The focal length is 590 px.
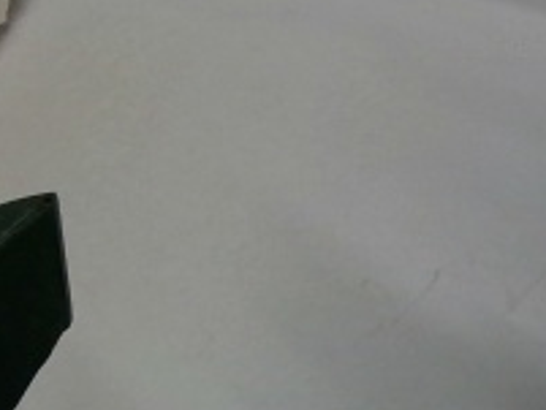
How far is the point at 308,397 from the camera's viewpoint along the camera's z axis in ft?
0.448

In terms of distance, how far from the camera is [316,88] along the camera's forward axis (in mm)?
196

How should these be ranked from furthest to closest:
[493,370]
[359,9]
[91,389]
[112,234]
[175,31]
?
[175,31] > [359,9] > [112,234] > [91,389] > [493,370]

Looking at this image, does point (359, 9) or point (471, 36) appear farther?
point (359, 9)

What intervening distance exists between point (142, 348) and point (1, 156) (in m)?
0.104

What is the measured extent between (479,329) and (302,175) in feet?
0.220

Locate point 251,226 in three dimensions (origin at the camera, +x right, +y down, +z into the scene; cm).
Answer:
(-0.6, 0.6, 16.9)

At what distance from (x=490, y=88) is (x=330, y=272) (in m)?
0.078

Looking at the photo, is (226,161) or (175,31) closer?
(226,161)

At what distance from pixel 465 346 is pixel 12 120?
182 millimetres

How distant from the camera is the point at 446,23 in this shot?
199 millimetres

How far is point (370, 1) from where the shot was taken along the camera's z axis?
216mm

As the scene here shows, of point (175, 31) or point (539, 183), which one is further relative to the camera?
point (175, 31)

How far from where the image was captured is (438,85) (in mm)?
182

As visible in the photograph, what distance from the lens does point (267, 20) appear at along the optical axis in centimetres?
22.5

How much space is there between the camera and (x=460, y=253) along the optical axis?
14.7 cm

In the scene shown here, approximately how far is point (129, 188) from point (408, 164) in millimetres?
88

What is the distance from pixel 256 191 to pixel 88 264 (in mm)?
54

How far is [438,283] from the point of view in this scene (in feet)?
0.474

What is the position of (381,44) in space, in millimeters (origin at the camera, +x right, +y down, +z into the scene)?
(38, -56, 200)

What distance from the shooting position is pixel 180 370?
149 mm

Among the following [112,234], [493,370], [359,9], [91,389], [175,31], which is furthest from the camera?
[175,31]

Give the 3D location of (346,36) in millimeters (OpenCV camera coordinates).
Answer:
(26, -60, 208)
